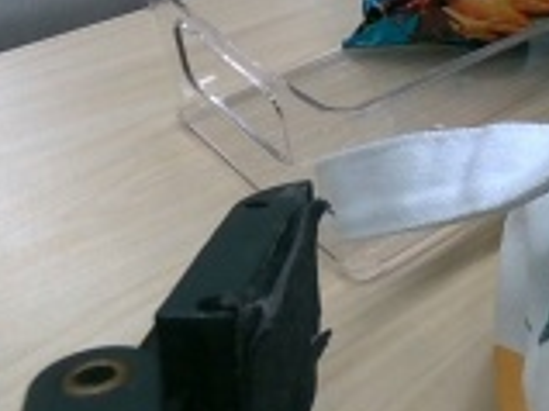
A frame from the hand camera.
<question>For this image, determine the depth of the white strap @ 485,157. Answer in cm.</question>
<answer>16.4 centimetres</answer>
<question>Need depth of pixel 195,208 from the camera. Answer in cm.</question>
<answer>32.9 centimetres</answer>
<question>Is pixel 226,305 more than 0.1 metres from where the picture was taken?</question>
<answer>no</answer>
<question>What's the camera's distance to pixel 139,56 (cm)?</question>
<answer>43.6 centimetres</answer>
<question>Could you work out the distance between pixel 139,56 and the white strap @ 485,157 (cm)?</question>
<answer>30.6 centimetres</answer>
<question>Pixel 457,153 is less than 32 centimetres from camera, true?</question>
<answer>yes</answer>
